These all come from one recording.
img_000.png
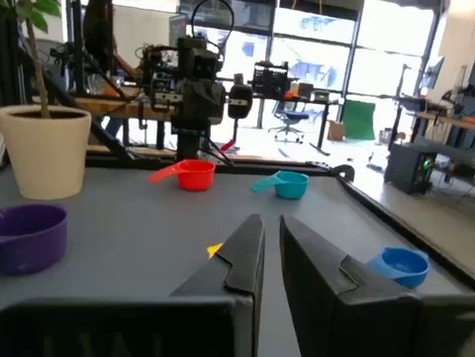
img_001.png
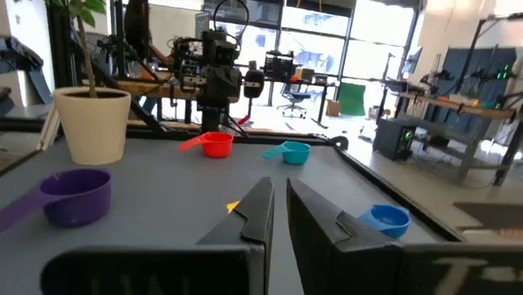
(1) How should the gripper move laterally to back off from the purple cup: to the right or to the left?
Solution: right
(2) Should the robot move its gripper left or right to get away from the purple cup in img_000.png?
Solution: right
